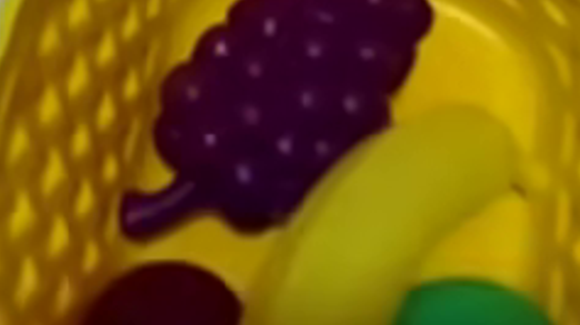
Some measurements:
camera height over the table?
The camera is at 28.4 centimeters.
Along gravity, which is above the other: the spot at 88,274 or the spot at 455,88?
The spot at 88,274 is higher.
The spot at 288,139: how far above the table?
It's 4.5 centimeters up.
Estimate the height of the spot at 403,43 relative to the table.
It's 3.7 centimeters up.
